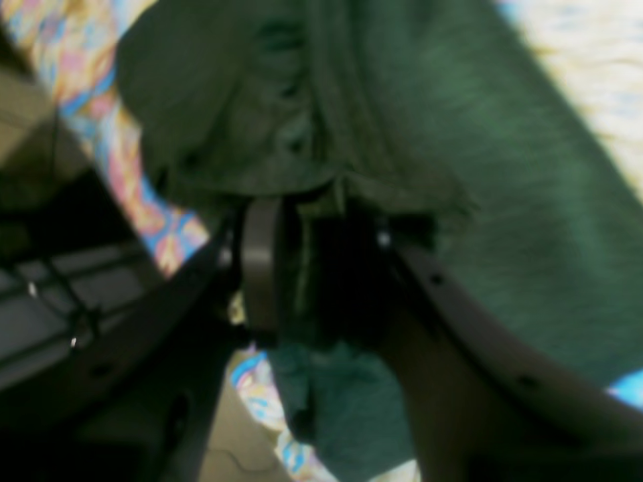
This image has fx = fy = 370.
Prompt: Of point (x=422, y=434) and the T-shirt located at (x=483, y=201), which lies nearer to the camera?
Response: point (x=422, y=434)

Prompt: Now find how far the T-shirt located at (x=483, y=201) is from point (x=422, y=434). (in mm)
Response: 94 mm

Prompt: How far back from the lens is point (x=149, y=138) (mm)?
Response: 163 mm

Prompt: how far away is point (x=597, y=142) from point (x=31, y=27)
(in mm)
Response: 271 mm

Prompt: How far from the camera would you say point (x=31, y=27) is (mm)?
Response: 186 mm

